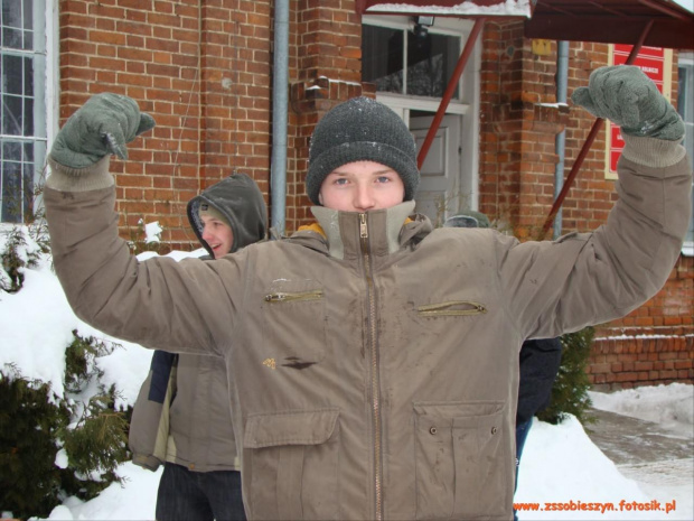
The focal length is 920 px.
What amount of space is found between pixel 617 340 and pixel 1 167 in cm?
584

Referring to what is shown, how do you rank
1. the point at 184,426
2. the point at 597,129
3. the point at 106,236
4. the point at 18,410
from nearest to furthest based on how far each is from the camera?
1. the point at 106,236
2. the point at 184,426
3. the point at 18,410
4. the point at 597,129

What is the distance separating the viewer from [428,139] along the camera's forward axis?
6379mm

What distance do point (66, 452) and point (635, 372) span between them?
258 inches

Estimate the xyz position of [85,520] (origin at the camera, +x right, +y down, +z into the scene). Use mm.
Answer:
(-1188, 1180, 4168)

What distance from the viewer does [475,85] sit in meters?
8.43

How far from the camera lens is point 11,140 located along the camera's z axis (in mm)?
6152

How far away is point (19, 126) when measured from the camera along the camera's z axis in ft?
20.3

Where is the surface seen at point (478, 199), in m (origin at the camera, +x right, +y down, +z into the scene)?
(1.22, -0.56, 8.51)

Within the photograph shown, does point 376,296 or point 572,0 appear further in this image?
point 572,0

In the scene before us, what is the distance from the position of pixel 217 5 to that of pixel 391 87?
2.29m

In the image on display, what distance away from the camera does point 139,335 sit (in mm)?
1910

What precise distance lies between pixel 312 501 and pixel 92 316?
578 millimetres

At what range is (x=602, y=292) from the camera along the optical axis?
195 cm

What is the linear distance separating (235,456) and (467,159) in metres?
5.81

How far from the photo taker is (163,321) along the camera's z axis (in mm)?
1918

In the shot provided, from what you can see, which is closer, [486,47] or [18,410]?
[18,410]

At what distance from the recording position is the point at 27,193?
6.12 m

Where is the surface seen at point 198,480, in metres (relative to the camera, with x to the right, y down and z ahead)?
(-0.53, 0.78, 3.27)

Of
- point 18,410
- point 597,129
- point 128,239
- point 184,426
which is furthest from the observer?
point 597,129

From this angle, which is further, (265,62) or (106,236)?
(265,62)

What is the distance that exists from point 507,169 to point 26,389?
5.32 meters

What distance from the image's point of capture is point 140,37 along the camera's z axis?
6238 mm
